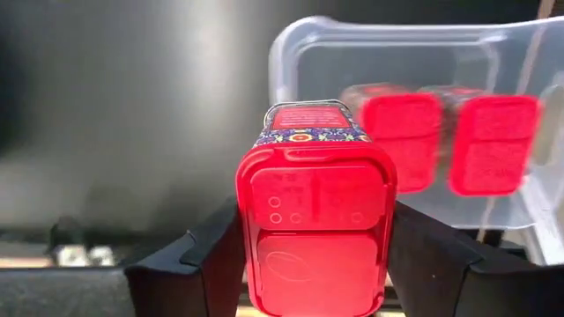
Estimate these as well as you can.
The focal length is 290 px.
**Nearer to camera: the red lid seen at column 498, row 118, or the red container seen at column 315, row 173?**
The red container is closer to the camera.

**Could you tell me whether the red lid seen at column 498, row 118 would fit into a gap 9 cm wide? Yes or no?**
yes

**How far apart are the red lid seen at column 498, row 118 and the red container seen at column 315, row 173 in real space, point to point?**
Around 159 mm.

